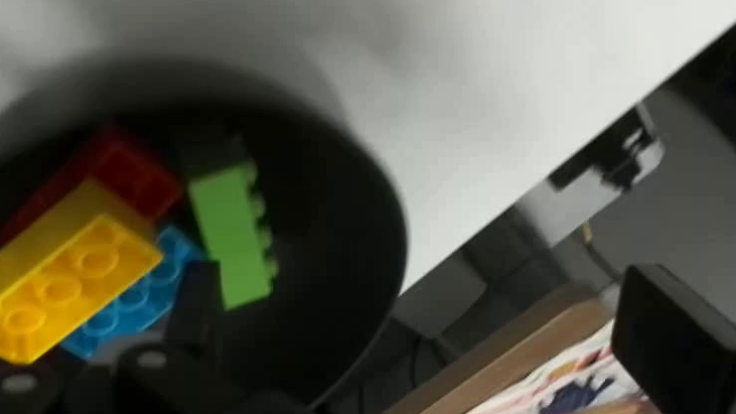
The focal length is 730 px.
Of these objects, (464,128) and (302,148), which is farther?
(464,128)

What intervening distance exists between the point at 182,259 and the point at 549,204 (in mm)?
912

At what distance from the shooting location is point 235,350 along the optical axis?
30.4 cm

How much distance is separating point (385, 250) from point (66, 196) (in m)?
0.108

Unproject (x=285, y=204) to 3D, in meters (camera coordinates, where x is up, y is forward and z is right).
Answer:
(0.001, 0.285, -0.033)

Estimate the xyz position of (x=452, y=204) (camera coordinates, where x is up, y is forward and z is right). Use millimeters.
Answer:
(1, 357, 39)

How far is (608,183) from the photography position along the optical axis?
3.336ft

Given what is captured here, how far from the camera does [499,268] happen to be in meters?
1.026

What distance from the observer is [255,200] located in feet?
0.813

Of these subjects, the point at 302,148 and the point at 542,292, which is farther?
the point at 542,292

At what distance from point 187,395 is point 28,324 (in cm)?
14.6

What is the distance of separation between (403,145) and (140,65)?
12.1 cm

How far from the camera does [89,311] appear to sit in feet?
0.739

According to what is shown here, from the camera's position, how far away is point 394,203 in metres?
0.239

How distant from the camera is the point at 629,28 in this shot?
33.0 cm

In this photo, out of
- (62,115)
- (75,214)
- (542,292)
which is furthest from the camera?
(542,292)

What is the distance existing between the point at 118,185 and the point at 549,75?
0.193m

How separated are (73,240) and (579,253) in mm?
1185

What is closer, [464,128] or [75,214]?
[75,214]

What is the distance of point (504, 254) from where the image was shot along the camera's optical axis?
102.7 centimetres

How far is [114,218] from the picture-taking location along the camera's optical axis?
0.691 ft

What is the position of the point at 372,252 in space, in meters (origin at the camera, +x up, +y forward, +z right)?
(-0.017, 0.262, 0.001)

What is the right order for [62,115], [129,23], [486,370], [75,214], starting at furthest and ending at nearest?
[486,370], [129,23], [75,214], [62,115]
